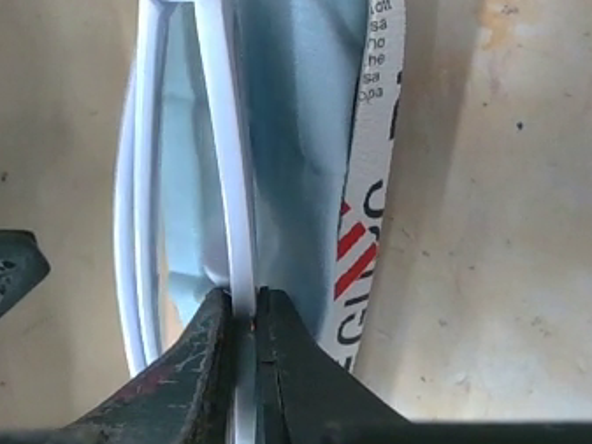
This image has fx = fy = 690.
the spot at pixel x=281, y=86 camera range:
133 millimeters.
the spot at pixel x=206, y=416 distance from the spot at pixel x=485, y=413:
90 millimeters.
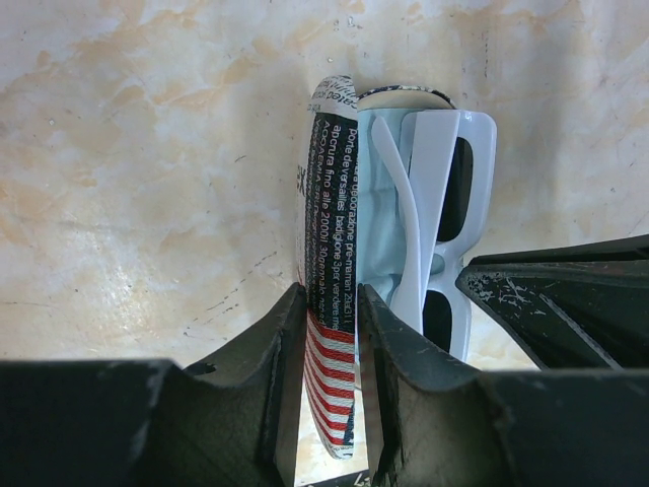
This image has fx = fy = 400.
the spot at pixel x=42, y=322 camera range:
202 millimeters.
the spot at pixel x=361, y=137 distance from the spot at pixel x=319, y=413:
116 millimeters.
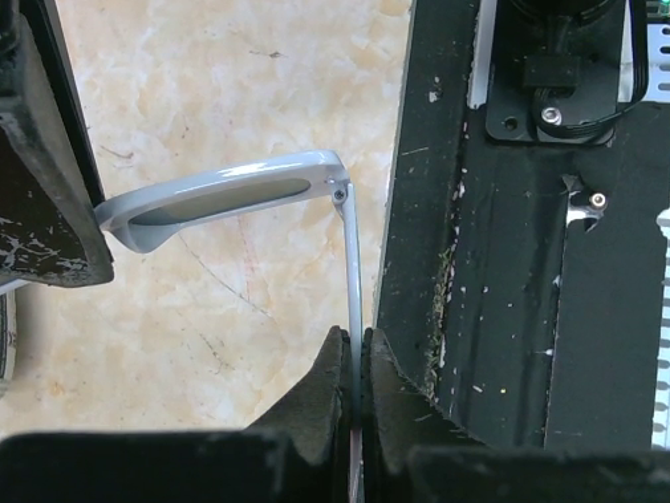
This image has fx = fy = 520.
the spot at pixel x=126, y=357 camera range:
340 millimeters.
the spot at pixel x=1, y=136 distance from the spot at pixel x=571, y=242:
267 millimeters.
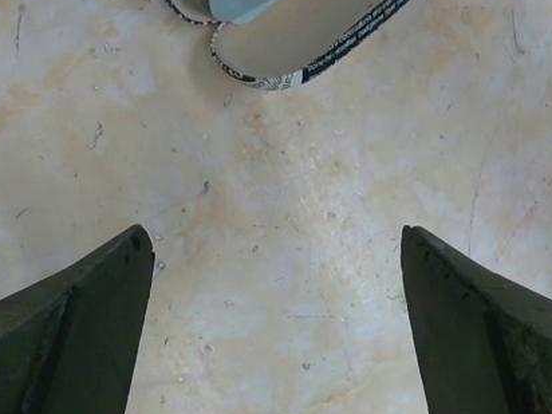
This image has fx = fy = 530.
the spot at pixel x=497, y=193 camera range:
293 millimeters.
the spot at pixel x=189, y=300 distance from the spot at pixel x=473, y=79:
191 millimeters.
